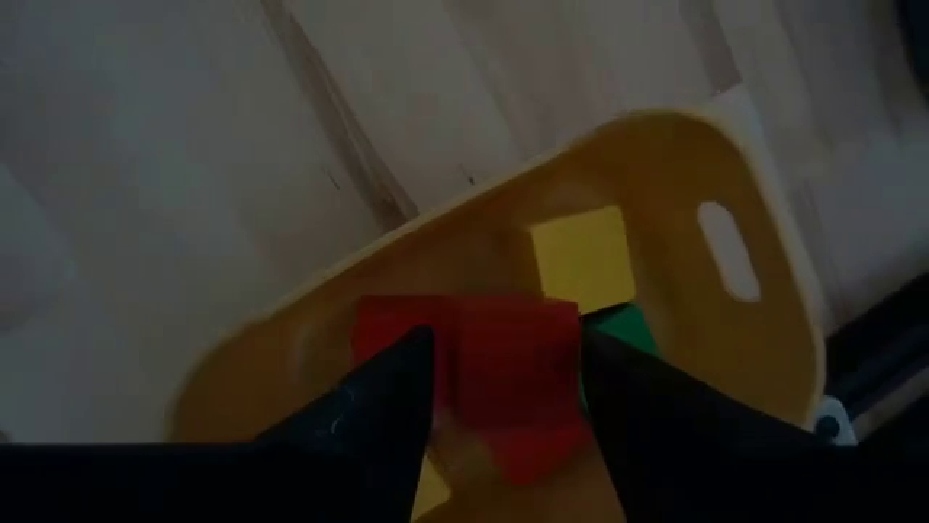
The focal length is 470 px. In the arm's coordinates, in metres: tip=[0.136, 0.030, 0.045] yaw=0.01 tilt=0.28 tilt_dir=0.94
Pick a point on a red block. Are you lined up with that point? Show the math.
Red block: at (500, 385)
Where the gripper would land: (515, 345)
Offset right in the image ≈ -0.006 m
Offset up in the image ≈ -0.005 m
Image right, in the arm's axes = (cos(yaw), sin(yaw)) = (cos(0.01), sin(0.01)) = (1.000, 0.010)
Image up, in the arm's axes = (-sin(yaw), cos(yaw)) = (-0.010, 1.000)
Move = offset right * image right + offset up * image up = -0.006 * (1.000, 0.010) + (-0.005) * (-0.010, 1.000) = (-0.006, -0.005) m
Target = tip + move = (0.136, 0.030) + (-0.006, -0.005) = (0.130, 0.025) m
Length of the move = sqrt((-0.006)^2 + (-0.005)^2) = 0.008 m
Lined up (within 0.02 m)? 0.008 < 0.02, so yes
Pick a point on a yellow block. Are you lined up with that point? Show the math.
Yellow block: at (584, 254)
Where the gripper would land: (515, 345)
Offset right in the image ≈ 0.028 m
Offset up in the image ≈ 0.017 m
Image right, in the arm's axes = (cos(yaw), sin(yaw)) = (cos(0.01), sin(0.01)) = (1.000, 0.010)
Image up, in the arm's axes = (-sin(yaw), cos(yaw)) = (-0.010, 1.000)
Move = offset right * image right + offset up * image up = 0.028 * (1.000, 0.010) + 0.017 * (-0.010, 1.000) = (0.028, 0.017) m
Target = tip + move = (0.136, 0.030) + (0.028, 0.017) = (0.164, 0.047) m
Length of the move = sqrt(0.028^2 + 0.017^2) = 0.033 m
Lined up (within 0.02 m)? 0.033 >= 0.02, so no
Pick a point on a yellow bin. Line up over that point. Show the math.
Yellow bin: at (682, 189)
Where the gripper would land: (515, 345)
Offset right in the image ≈ 0.053 m
Offset up in the image ≈ 0.036 m
Image right, in the arm's axes = (cos(yaw), sin(yaw)) = (cos(0.01), sin(0.01)) = (1.000, 0.010)
Image up, in the arm's axes = (-sin(yaw), cos(yaw)) = (-0.010, 1.000)
Move = offset right * image right + offset up * image up = 0.053 * (1.000, 0.010) + 0.036 * (-0.010, 1.000) = (0.053, 0.037) m
Target = tip + move = (0.136, 0.030) + (0.053, 0.037) = (0.189, 0.067) m
Length of the move = sqrt(0.053^2 + 0.037^2) = 0.065 m
Lined up to begin with (within 0.02 m)? 0.065 >= 0.02, so no
